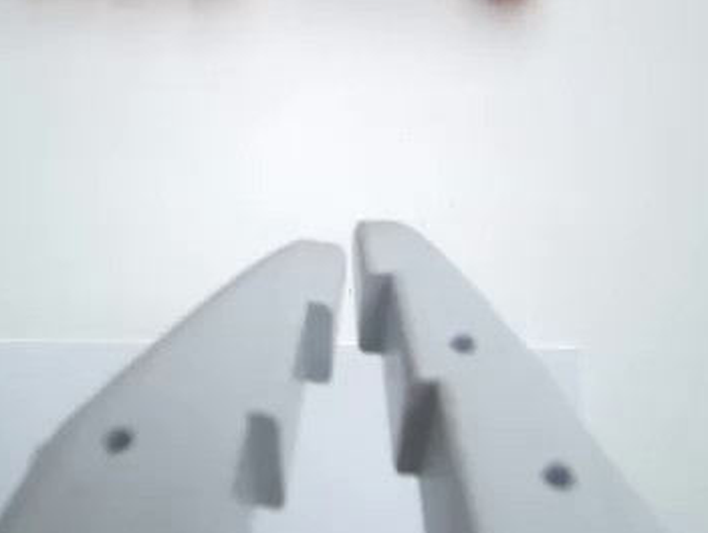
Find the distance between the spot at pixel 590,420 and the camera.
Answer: 27.4cm
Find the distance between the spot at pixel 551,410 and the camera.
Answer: 7.2cm
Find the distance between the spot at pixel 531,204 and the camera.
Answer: 28.3cm
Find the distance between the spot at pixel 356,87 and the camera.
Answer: 27.5cm
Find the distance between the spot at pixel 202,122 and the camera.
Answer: 26.0cm
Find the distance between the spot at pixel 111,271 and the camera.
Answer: 24.5cm
